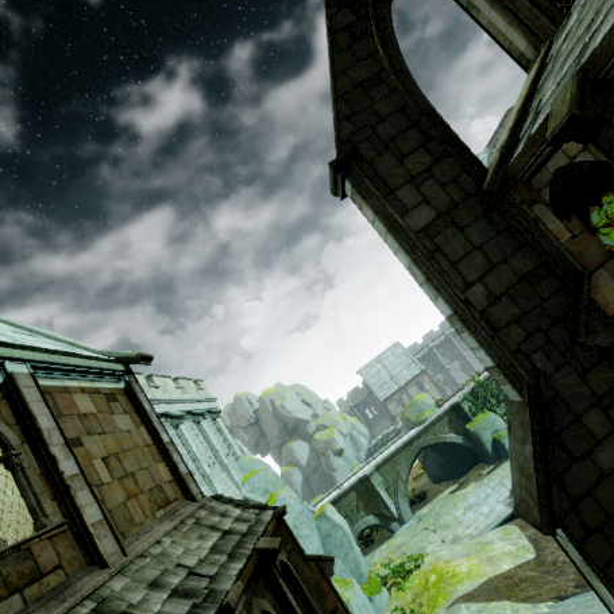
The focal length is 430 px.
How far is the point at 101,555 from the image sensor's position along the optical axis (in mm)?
7297

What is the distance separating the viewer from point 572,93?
4.57 metres

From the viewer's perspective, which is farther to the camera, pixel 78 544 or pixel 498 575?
pixel 498 575

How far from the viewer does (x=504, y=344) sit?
6.68 m

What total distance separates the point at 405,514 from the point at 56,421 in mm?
31657

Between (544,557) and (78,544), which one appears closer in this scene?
(78,544)

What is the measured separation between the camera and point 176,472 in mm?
11563

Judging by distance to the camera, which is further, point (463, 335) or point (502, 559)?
point (502, 559)

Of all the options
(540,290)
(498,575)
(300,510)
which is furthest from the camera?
(300,510)

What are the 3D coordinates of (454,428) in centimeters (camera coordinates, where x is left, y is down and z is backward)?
(-1211, 975, -3505)

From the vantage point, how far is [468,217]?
7.20 meters

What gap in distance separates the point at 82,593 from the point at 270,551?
13.0 ft

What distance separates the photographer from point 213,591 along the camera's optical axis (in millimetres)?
7276

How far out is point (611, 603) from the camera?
6.43 meters

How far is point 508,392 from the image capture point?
23.4ft

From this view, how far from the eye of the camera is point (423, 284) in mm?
7550

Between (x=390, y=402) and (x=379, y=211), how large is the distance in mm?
62879

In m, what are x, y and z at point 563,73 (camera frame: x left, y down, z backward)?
(-3.66, -3.33, -5.59)

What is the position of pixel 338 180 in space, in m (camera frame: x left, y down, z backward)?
(-0.60, -2.38, -7.84)

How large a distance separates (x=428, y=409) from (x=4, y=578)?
36.1 meters

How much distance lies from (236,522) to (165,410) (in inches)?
453

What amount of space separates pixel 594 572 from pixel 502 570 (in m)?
17.5

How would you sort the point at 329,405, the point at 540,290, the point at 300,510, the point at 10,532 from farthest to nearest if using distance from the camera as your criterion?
the point at 329,405 > the point at 300,510 > the point at 10,532 > the point at 540,290
